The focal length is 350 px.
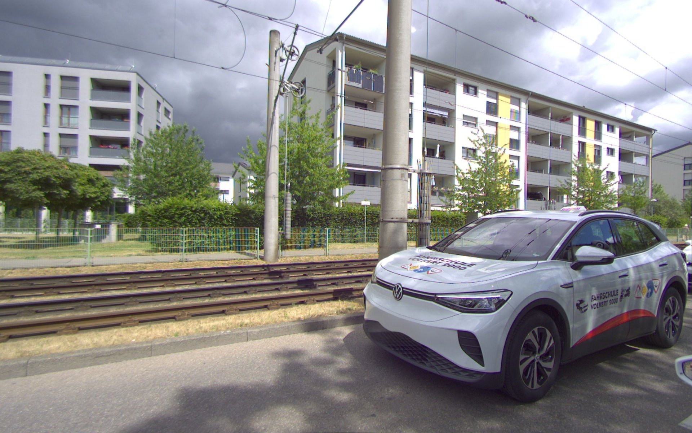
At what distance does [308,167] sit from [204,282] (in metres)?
7.91

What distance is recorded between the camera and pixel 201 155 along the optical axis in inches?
860

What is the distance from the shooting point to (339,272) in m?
10.2

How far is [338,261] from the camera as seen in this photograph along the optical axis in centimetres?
1280

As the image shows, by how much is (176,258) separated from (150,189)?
10.7m

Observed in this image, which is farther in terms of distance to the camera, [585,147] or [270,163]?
[585,147]

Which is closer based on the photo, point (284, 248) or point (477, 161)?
point (284, 248)

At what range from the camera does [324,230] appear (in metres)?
14.1

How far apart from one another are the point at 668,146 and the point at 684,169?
4957 millimetres

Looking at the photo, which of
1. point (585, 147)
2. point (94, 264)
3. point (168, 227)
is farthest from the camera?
point (585, 147)

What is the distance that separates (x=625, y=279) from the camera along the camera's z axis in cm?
370

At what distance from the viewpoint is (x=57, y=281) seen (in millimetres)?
7406

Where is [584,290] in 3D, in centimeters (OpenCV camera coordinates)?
(216, 63, 325)

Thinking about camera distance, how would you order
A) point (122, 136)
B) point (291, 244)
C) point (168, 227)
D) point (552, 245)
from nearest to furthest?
point (552, 245) < point (168, 227) < point (291, 244) < point (122, 136)

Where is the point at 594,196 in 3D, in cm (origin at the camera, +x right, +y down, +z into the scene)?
(2244, -200, 3245)

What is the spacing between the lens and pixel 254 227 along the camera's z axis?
1270cm

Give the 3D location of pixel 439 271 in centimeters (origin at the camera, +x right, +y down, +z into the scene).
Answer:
(81, 45, 315)

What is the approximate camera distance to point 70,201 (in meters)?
19.2

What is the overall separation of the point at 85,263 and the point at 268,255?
5295mm

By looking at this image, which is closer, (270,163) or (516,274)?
(516,274)

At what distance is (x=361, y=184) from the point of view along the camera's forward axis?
86.3ft

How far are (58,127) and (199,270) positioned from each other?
36.7 m

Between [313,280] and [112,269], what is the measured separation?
5.36m
